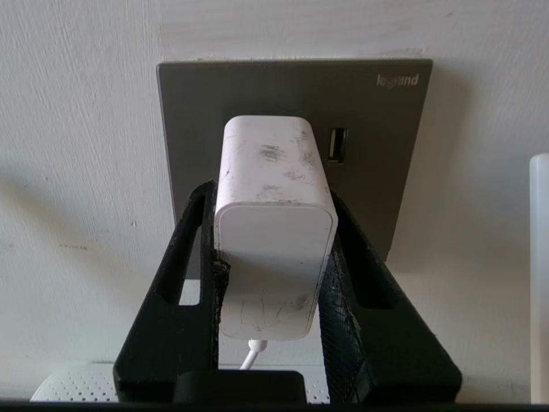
Pulling the wall socket seen at (380, 143) toward the side edge of the photo it's closest to: left or right?
Answer:
right
A box must be placed so both the adapter seen at (274, 229) and the wall socket seen at (380, 143) are to its left in the image. Which one should it sit just beside, the adapter seen at (274, 229) or the wall socket seen at (380, 143)?
Answer:
the wall socket
